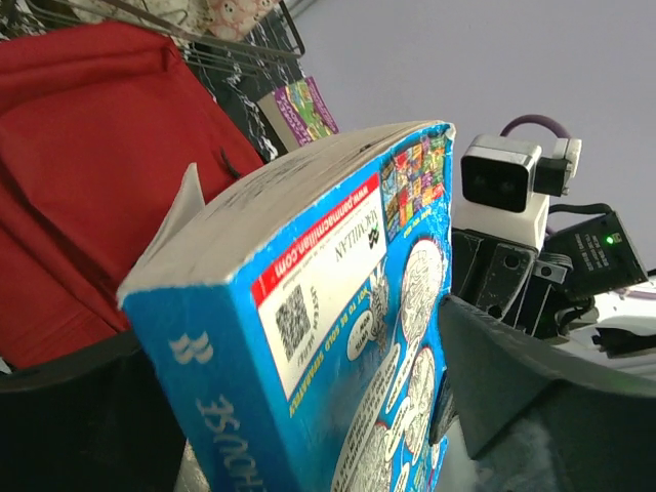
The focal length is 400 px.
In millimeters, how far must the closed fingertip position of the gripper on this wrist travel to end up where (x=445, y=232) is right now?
62

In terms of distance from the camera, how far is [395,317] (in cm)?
13.0

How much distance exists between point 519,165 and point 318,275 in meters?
0.199

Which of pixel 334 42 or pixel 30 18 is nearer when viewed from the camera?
pixel 30 18

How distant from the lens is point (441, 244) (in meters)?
0.167

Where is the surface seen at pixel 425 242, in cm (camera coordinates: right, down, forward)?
(3.6, -0.3, 15.1)

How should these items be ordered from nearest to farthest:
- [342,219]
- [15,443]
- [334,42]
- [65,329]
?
1. [15,443]
2. [342,219]
3. [65,329]
4. [334,42]

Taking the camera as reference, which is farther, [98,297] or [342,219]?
[98,297]

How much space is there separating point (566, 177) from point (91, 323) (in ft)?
1.187

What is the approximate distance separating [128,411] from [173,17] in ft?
1.699

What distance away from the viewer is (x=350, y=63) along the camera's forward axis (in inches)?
35.65

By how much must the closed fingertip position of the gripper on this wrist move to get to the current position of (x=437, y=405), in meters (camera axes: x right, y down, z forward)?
(0.056, 0.060, 0.052)

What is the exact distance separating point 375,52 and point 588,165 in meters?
0.494

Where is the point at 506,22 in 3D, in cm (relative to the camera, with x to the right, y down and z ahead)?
(33.8, -43.5, 75.4)

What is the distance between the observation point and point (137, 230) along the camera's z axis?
359mm

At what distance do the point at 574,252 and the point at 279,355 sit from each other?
29.4 centimetres

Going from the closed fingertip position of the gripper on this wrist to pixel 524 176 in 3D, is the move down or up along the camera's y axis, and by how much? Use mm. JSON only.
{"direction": "up", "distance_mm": 63}

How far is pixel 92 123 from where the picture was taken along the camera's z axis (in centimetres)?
35.8

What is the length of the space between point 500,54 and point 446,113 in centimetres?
14.4

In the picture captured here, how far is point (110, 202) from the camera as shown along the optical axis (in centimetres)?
34.9

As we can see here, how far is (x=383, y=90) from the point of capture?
0.886 meters

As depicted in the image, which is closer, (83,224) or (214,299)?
(214,299)

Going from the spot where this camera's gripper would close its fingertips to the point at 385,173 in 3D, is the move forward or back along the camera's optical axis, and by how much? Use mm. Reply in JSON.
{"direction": "back", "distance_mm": 36}

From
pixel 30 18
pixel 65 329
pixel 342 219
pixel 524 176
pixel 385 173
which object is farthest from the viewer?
pixel 30 18

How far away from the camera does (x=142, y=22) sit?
425mm

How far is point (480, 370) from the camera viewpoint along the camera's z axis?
105mm

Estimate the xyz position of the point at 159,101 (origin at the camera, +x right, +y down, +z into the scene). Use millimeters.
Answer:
(-187, -162, 436)
